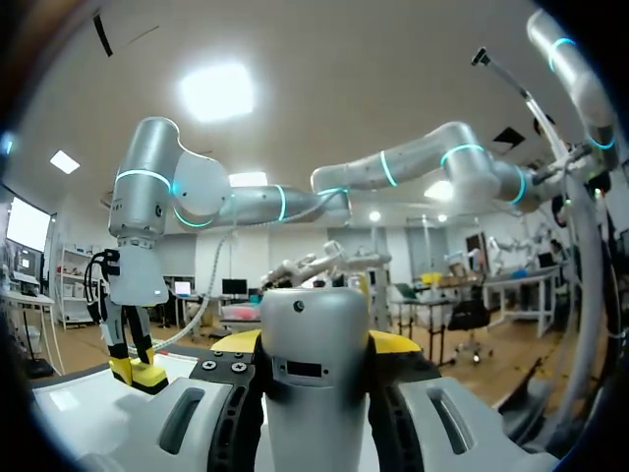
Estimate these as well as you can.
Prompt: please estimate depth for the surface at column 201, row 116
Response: 1.54 m

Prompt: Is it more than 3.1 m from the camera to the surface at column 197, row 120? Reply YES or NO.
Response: NO

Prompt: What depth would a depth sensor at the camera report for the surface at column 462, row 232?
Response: 4.73 m

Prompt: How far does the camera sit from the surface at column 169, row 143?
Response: 0.23 m

